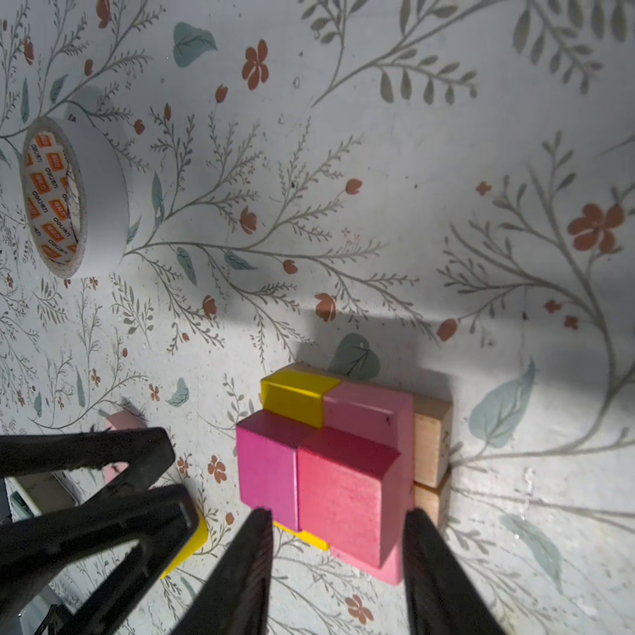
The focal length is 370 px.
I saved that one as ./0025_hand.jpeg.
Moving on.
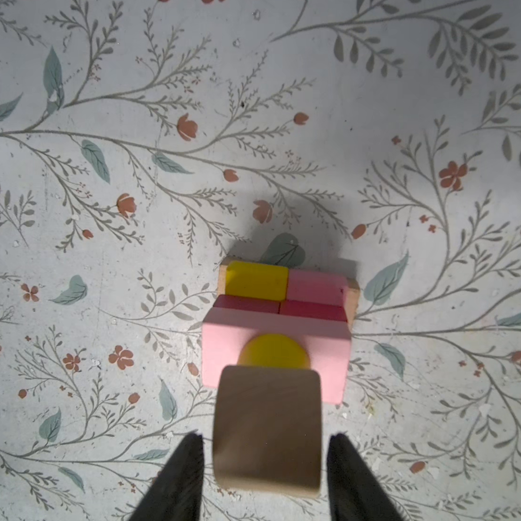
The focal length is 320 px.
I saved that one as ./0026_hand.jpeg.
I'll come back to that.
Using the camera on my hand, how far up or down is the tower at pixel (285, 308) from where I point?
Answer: Up 0.007m
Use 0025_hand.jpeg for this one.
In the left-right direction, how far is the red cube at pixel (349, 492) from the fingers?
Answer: Right 0.004m
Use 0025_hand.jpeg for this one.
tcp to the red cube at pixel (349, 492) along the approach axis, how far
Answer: 0.014m
